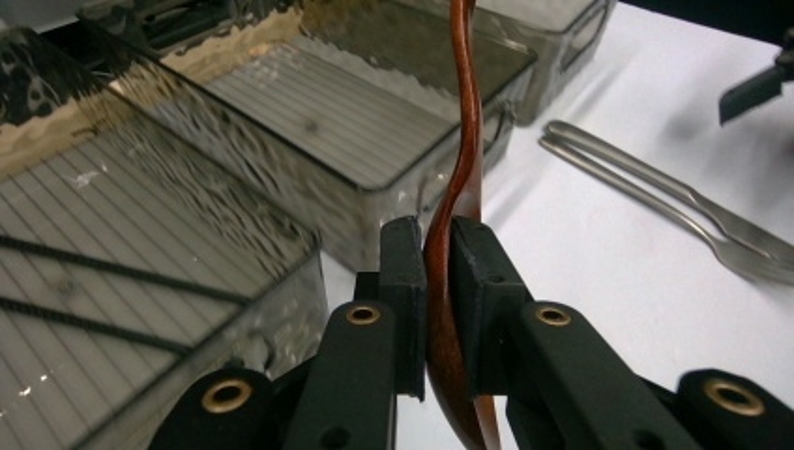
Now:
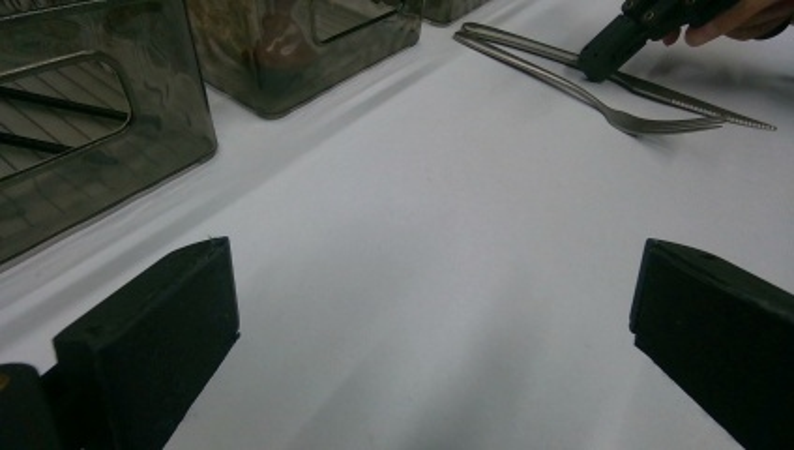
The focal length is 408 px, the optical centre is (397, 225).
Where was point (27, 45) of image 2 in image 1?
[207, 361]
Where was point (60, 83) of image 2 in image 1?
[179, 252]
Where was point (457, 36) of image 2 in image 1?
[544, 142]
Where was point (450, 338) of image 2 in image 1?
out of view
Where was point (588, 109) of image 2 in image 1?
[693, 238]
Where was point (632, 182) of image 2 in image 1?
[752, 347]
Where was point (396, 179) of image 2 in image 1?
hidden
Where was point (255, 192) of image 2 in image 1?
hidden
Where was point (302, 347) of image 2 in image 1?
out of view
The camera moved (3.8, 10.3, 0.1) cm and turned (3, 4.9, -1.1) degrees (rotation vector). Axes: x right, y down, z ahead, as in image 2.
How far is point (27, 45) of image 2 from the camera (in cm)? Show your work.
Match in image 1: (207, 361)
Lens distortion: small
Corrected for the turn = (207, 361) rotated by (-3, -4.9, 1.1) degrees = (155, 388)
Shift in y = 388 - 45 = 343 px
Pixels from centre = 388 - 225 = 163 px
Depth = (focal length · move down - pixels from centre · move ahead) / shift = (408 · 10.3 - 163 · 0.1) / 343 = (4202.4 - 16.3) / 343 = 4186.1 / 343 = 12.2 cm
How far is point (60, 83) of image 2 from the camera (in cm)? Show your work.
Match in image 1: (179, 252)
Lens distortion: small
Corrected for the turn = (179, 252) rotated by (-3, -4.9, 1.1) degrees = (130, 271)
Shift in y = 271 - 83 = 188 px
Pixels from centre = 271 - 225 = 46 px
Depth = (focal length · move down - pixels from centre · move ahead) / shift = (408 · 10.3 - 46 · 0.1) / 188 = (4202.4 - 4.6) / 188 = 4197.8 / 188 = 22.3 cm
